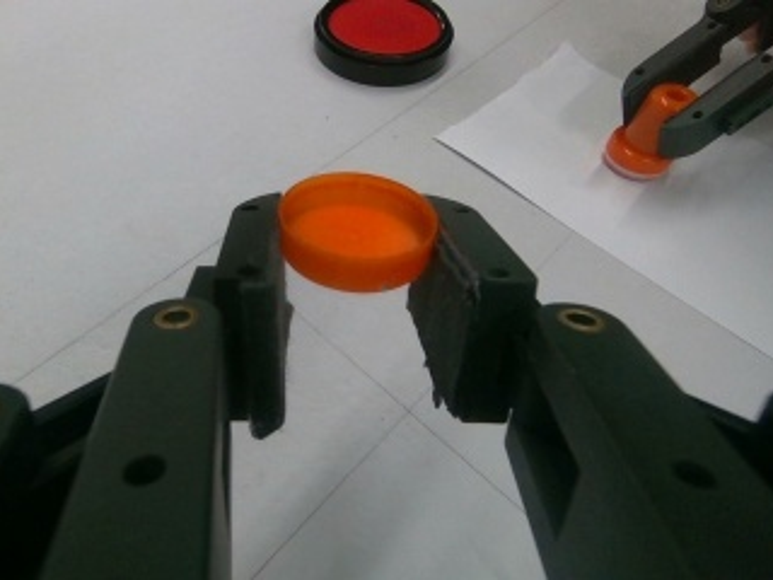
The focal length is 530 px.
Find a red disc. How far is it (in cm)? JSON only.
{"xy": [382, 27], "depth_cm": 25.8}
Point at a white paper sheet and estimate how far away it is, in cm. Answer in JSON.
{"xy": [713, 228], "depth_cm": 20.5}
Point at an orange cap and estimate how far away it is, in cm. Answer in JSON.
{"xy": [631, 158], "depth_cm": 21.2}
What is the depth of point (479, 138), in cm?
23.1
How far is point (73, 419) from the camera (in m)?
0.073
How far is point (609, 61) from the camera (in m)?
0.267
